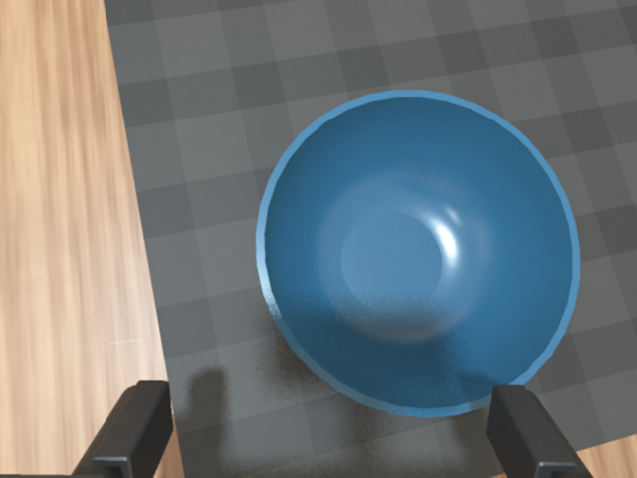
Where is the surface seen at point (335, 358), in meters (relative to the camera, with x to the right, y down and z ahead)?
(0.007, 0.048, 0.191)

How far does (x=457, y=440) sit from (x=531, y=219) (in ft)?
0.343

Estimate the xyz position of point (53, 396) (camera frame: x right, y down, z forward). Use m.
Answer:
(-0.113, 0.067, 0.205)

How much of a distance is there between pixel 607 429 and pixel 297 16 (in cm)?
25.5

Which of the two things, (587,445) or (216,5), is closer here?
(587,445)

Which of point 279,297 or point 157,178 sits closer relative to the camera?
point 279,297

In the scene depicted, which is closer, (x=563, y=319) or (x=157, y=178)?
(x=563, y=319)

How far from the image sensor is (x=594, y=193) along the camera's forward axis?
248 mm

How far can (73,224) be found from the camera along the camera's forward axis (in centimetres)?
21.9

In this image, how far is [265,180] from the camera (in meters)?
0.232

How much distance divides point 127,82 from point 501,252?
196 millimetres

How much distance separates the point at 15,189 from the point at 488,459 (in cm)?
24.9

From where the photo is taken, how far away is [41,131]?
22.6cm

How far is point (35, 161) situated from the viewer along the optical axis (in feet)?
0.732

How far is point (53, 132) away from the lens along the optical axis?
0.744 ft

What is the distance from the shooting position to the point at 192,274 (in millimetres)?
220

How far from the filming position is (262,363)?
0.215 meters
